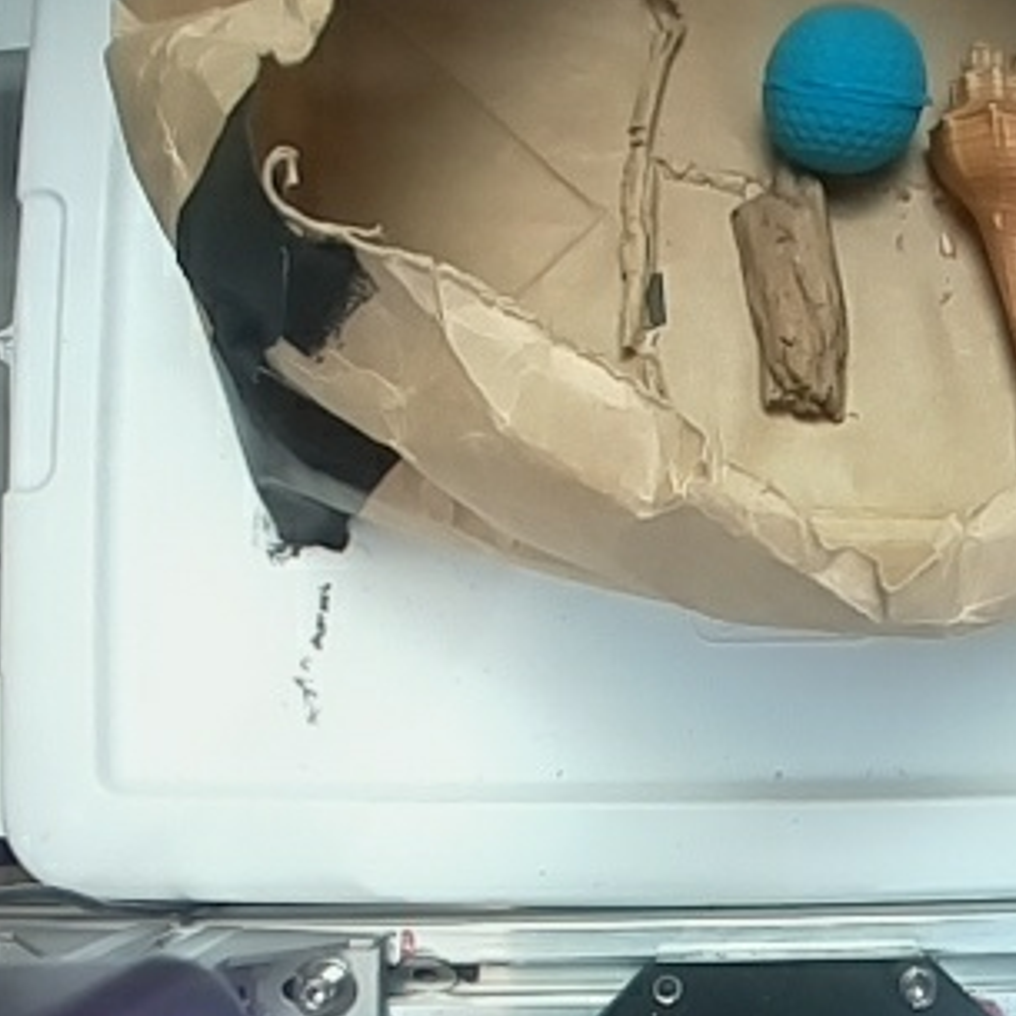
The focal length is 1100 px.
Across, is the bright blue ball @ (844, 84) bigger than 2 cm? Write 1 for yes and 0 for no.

1

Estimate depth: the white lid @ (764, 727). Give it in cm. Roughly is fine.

29 cm

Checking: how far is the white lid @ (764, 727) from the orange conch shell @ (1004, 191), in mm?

148 mm

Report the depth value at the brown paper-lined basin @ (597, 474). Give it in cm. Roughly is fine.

17 cm

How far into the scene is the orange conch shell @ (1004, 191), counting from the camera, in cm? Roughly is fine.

27 cm

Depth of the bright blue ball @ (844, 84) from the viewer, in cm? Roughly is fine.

26 cm

